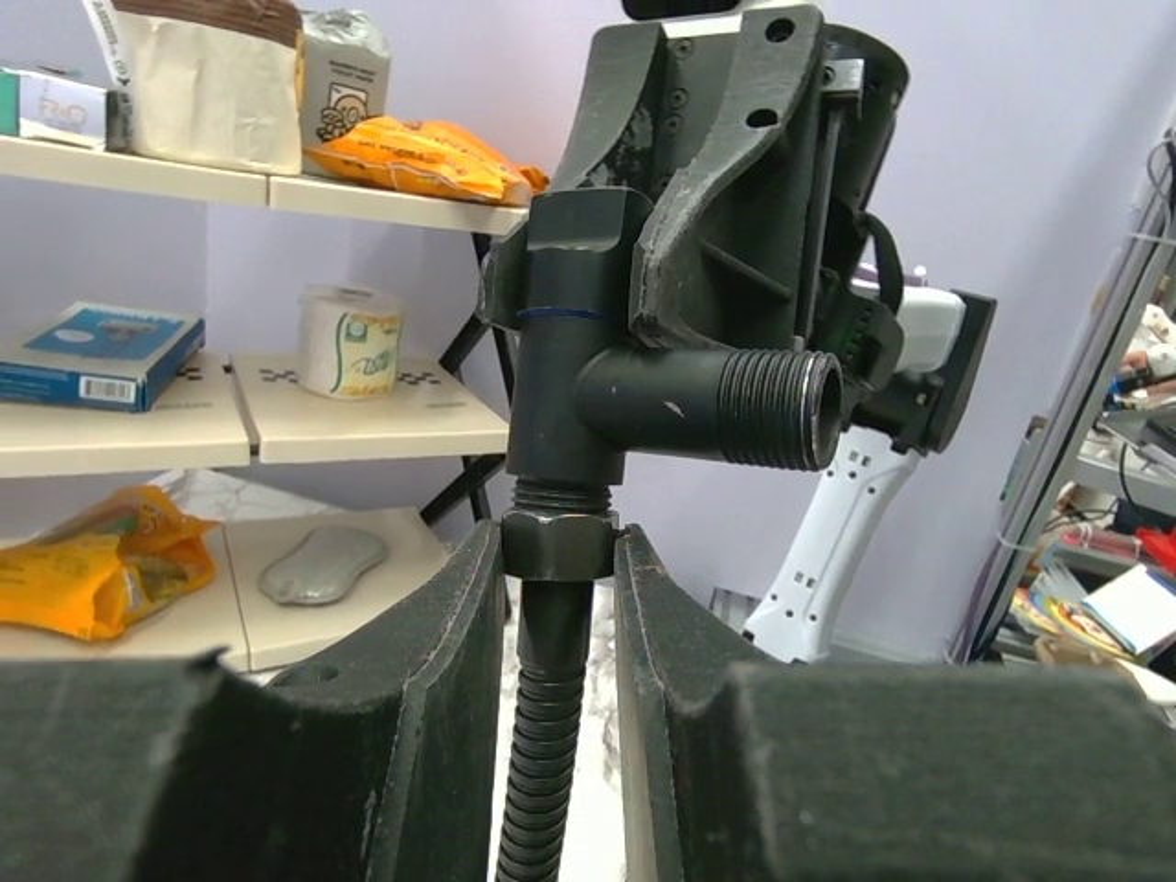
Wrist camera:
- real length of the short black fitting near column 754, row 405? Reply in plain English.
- The object referred to as the short black fitting near column 754, row 405 is roughly 4.7 cm long.
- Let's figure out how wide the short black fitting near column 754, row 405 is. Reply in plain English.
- From the image, the width of the short black fitting near column 754, row 405 is estimated at 1.9 cm.
